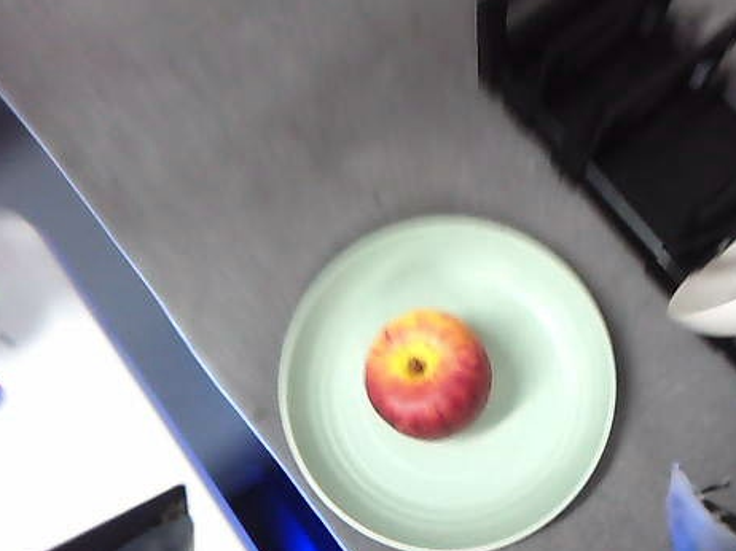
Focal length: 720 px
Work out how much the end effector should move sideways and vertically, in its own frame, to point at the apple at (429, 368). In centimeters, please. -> Left by 0.3 cm / down by 6.8 cm.
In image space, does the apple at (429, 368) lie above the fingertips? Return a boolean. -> True.
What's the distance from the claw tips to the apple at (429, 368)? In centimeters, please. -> 25.4 cm.
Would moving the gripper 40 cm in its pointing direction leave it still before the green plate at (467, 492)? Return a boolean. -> False
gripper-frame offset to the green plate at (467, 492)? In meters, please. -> Right by 0.019 m / down by 0.153 m / forward by 0.257 m.
